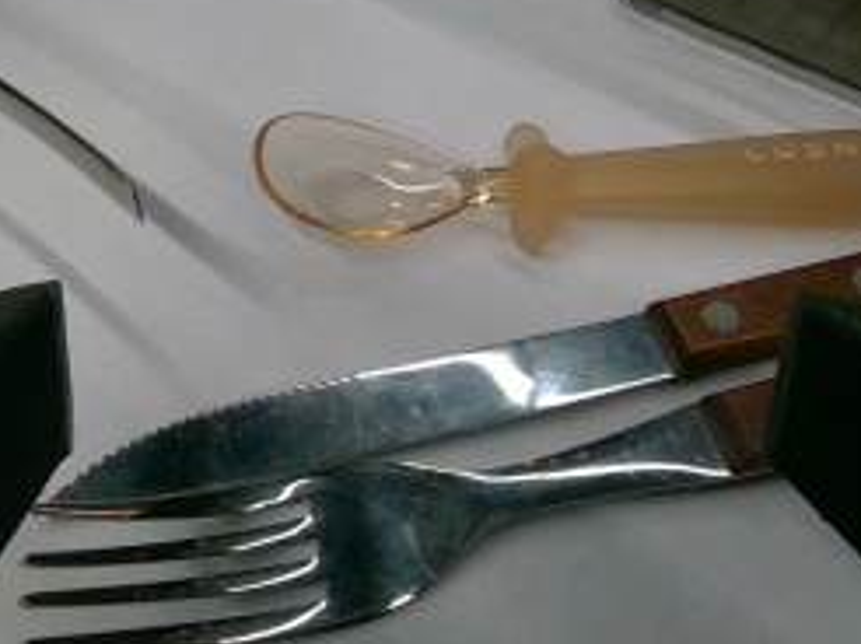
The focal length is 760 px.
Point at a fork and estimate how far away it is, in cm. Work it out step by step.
Position in the image: (386, 519)
Edge pixels: (389, 463), (412, 601)
Size in the image = sqrt((412 - 389)^2 + (601 - 463)^2) = 140 px
Real size ≈ 2.0 cm
Depth = focal length * real size / size in the image = 760 * 2.0 / 140 = 10.9 cm
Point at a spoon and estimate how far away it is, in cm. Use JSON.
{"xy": [351, 176], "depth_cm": 16.2}
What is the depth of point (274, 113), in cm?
17.5
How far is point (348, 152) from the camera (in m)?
0.166
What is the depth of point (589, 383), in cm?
12.8
